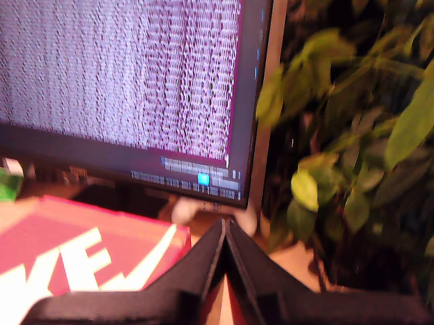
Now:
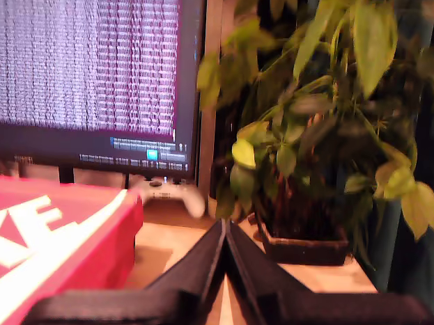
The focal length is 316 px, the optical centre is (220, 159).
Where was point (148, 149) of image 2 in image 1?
[200, 173]
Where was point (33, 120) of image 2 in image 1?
[85, 132]
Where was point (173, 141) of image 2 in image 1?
[226, 167]
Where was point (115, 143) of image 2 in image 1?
[167, 163]
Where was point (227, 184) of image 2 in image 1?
[283, 210]
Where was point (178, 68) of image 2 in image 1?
[235, 86]
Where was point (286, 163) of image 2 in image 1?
[356, 213]
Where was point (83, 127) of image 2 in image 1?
[135, 144]
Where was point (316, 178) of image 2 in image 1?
[391, 223]
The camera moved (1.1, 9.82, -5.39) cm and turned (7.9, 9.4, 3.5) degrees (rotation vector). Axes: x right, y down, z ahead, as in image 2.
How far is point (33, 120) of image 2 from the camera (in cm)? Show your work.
In image 1: (85, 132)
Lens distortion: small
Without the rotation = (85, 132) rotated by (-7.9, -9.4, -3.5) degrees = (18, 186)
Parallax in y = 186 − 120 = 66 px
Pixels from centre = 186 − 159 = 27 px
Depth = (focal length × move down − pixels from centre × move ahead) / parallax = (316 × 9.82 − 27 × (-5.39)) / 66 = (3103.12 − (-145.53)) / 66 = 3248.65 / 66 = 49.2 cm
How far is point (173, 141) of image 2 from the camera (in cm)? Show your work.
In image 1: (226, 167)
Lens distortion: small
Without the rotation = (226, 167) rotated by (-7.9, -9.4, -3.5) degrees = (175, 213)
Parallax in y = 213 − 141 = 72 px
Pixels from centre = 213 − 159 = 54 px
Depth = (focal length × move down − pixels from centre × move ahead) / parallax = (316 × 9.82 − 54 × (-5.39)) / 72 = (3103.12 − (-291.06)) / 72 = 3394.18 / 72 = 47.1 cm
